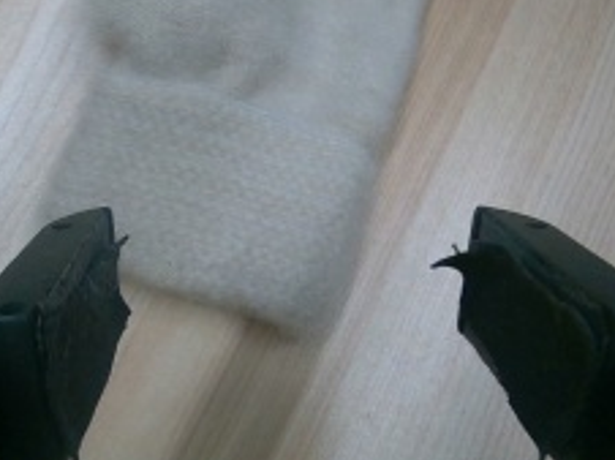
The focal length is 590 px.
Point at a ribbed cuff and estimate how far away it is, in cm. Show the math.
Pixel: (229, 194)
Endpoints: (66, 148), (354, 246)
Span in pixels = √((354 - 66)² + (246 - 148)²) = 304 px
True span ≈ 7.8 cm
Depth = focal length · true span / span in pixels = 590 · 7.8 / 304 = 15.1 cm
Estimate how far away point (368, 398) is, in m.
0.154
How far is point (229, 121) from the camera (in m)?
0.147
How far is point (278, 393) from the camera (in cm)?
15.2
